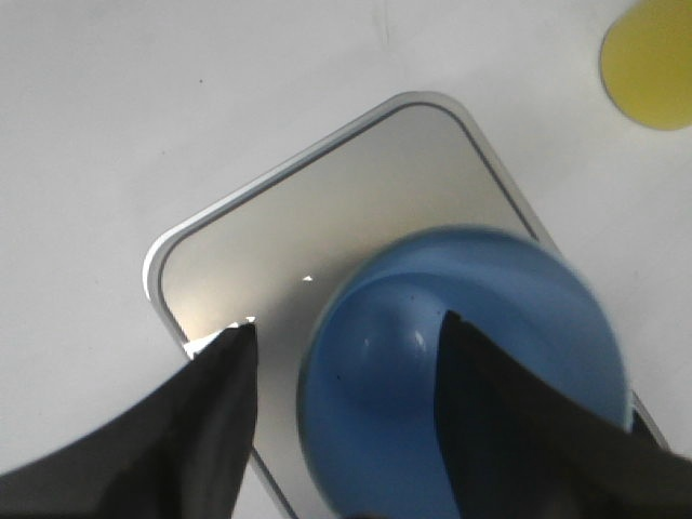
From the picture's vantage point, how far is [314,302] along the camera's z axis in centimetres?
19.7

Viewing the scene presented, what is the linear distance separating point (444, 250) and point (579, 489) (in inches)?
3.13

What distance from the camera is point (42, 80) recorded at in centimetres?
23.0

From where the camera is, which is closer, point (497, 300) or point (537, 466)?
point (537, 466)

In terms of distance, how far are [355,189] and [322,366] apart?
2.58 inches

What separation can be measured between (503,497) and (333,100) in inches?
7.40

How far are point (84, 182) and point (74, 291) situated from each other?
4.6 centimetres

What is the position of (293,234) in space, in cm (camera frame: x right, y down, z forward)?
(-2.0, -0.1, 19.9)

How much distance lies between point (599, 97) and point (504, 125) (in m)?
0.049

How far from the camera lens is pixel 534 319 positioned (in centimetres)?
14.1

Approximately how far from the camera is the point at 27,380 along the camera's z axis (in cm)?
21.6

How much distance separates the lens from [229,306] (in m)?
0.195

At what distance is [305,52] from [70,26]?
0.102 m

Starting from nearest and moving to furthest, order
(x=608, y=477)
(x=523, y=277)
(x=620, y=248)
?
(x=608, y=477) < (x=523, y=277) < (x=620, y=248)

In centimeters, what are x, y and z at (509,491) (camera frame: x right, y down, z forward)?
(2.6, 4.1, 8.5)

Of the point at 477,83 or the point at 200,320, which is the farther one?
the point at 477,83

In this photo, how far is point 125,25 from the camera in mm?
236

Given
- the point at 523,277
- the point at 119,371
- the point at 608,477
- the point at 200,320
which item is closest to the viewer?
the point at 608,477

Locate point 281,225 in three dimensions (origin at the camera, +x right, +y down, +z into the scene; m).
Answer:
(-0.025, -0.004, 0.199)

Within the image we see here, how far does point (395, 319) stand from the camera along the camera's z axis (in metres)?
0.190

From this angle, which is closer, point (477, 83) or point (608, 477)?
point (608, 477)

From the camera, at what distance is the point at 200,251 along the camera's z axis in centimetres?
19.6

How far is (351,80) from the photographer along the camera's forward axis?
242mm
